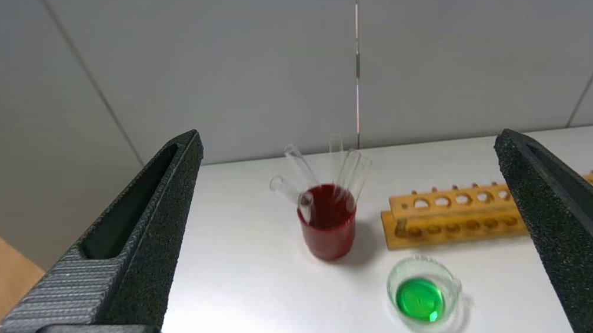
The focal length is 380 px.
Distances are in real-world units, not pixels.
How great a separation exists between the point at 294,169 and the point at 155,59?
0.294 meters

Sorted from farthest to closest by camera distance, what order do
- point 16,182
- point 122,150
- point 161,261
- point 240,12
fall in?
point 16,182 > point 122,150 > point 240,12 > point 161,261

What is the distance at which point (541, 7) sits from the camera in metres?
0.527

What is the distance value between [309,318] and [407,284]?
143 mm

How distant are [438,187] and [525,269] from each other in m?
0.181

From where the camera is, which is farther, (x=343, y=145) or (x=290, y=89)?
(x=343, y=145)

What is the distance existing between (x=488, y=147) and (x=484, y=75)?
0.148 m

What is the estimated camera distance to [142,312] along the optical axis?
83 millimetres

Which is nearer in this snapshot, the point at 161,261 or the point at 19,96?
the point at 161,261

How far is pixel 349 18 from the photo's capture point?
53.8cm

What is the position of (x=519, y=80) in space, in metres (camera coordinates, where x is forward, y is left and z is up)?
(0.617, -0.383, 0.148)

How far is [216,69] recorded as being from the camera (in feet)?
1.944

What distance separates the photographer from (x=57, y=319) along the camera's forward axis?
6.8cm

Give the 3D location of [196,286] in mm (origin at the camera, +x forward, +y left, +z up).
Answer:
(578, 147, -177)

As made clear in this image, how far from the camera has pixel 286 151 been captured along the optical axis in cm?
72.7

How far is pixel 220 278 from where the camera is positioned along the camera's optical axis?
0.581 meters

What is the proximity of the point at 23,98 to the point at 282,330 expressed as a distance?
538mm

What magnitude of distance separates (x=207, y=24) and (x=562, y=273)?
1.777ft

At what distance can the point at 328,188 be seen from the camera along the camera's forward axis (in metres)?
0.550

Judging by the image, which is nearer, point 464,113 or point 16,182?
point 464,113

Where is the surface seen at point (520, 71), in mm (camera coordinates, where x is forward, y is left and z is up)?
(606, -377, 159)

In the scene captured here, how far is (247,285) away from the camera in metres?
0.567

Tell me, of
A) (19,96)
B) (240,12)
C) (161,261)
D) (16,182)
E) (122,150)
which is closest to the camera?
(161,261)
